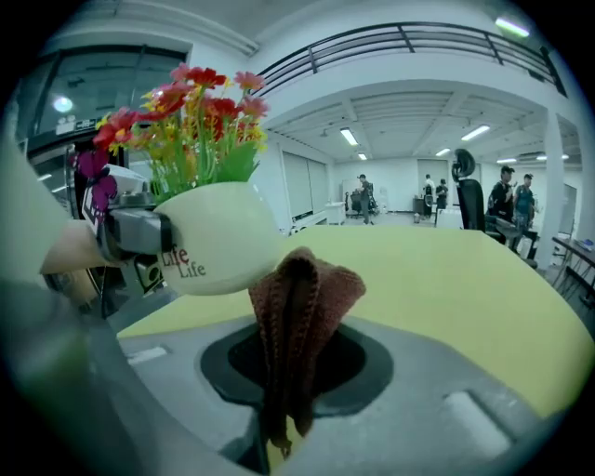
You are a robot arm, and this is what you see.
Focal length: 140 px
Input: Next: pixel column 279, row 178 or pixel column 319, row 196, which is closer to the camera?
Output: pixel column 279, row 178
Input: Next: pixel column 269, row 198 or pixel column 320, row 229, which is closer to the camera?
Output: pixel column 320, row 229
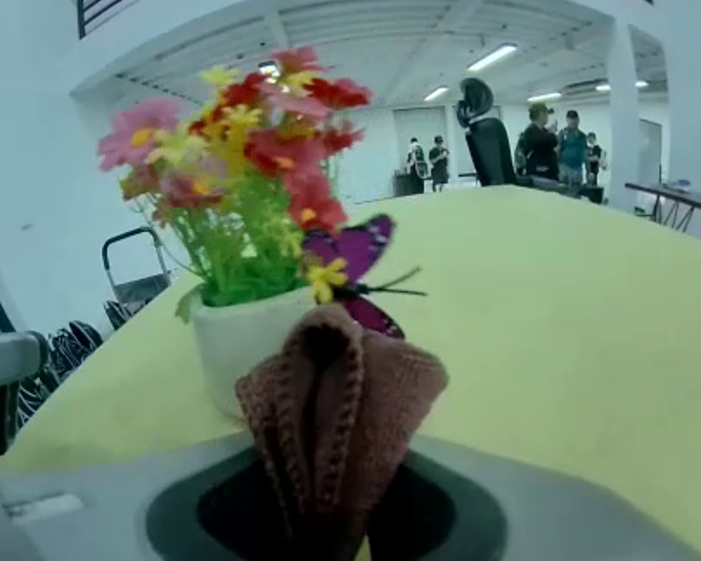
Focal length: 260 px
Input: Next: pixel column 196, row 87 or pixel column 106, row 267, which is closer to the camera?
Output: pixel column 106, row 267
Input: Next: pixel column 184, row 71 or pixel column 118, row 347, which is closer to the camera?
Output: pixel column 118, row 347
